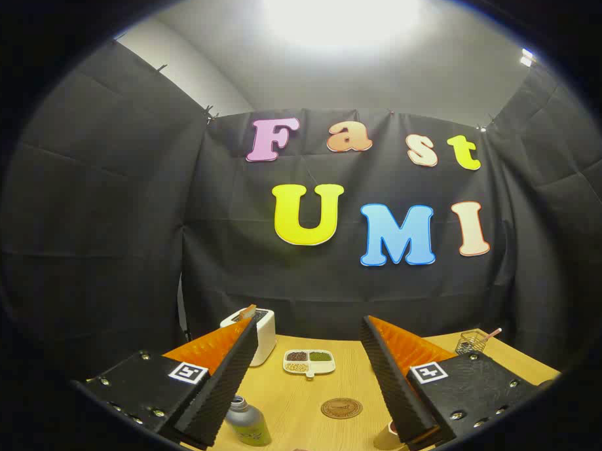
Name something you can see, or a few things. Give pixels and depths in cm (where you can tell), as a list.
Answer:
- white toaster-like box (260, 333)
- divided dish (309, 362): 50.8 cm
- small wire basket (471, 342)
- table (293, 402)
- cup (388, 436)
- coaster (341, 408)

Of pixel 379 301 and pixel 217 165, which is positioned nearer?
pixel 379 301

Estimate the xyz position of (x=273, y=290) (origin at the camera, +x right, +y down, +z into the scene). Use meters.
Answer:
(-0.114, 0.302, 0.826)

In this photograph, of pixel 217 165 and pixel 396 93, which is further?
pixel 396 93

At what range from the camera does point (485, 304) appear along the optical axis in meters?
0.652

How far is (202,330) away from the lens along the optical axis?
82.8cm

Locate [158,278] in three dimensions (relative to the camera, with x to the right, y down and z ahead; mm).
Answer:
(-617, 249, 750)

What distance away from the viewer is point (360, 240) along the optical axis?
0.830 metres

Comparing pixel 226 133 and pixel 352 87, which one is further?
pixel 352 87

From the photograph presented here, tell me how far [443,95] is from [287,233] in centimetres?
216.9

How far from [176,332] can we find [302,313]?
24.87 inches

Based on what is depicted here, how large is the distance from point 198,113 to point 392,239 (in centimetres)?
128.7

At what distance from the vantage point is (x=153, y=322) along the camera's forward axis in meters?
0.668

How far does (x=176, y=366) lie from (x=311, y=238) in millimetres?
798

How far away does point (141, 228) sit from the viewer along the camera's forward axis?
2.305ft

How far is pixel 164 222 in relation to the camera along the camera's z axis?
81.6 cm

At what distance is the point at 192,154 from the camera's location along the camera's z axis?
0.973 metres

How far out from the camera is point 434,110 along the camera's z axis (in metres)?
1.579
